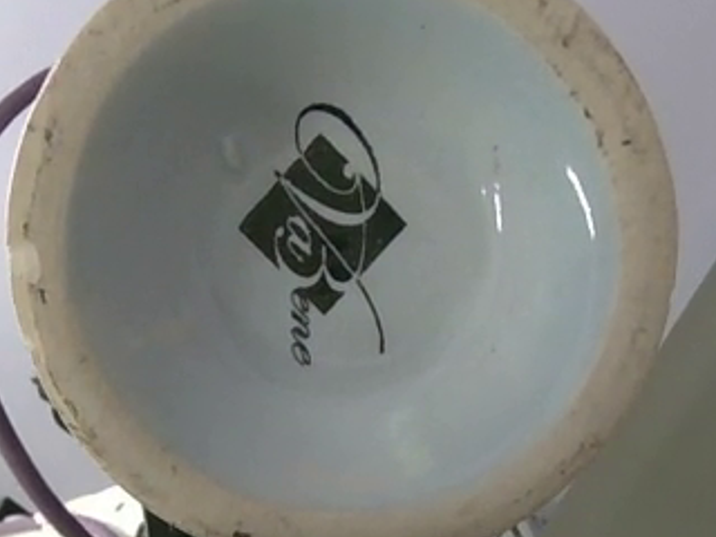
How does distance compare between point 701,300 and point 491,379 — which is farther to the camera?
point 701,300

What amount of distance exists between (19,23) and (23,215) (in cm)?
68.5

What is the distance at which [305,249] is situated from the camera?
9.3 centimetres

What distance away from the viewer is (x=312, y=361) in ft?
0.308

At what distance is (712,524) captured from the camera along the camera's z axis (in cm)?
55.7

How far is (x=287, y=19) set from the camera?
0.086m

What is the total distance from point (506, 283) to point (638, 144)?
19 mm

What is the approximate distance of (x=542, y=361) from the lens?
9.0 cm

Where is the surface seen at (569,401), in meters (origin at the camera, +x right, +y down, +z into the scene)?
(0.021, 0.013, 0.088)

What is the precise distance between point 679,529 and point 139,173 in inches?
23.00

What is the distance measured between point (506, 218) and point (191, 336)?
3.5 centimetres

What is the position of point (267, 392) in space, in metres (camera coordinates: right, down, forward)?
(-0.010, 0.013, 0.093)

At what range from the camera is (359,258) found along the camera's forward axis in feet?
0.306

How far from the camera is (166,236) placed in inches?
3.57

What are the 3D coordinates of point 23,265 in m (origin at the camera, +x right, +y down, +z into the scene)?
(-0.032, 0.000, 0.084)

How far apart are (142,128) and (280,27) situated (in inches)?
0.65

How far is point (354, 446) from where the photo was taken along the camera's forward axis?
3.59 inches

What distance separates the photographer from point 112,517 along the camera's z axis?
419mm

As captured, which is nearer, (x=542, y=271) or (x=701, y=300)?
(x=542, y=271)

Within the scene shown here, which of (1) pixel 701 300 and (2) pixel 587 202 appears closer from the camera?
(2) pixel 587 202
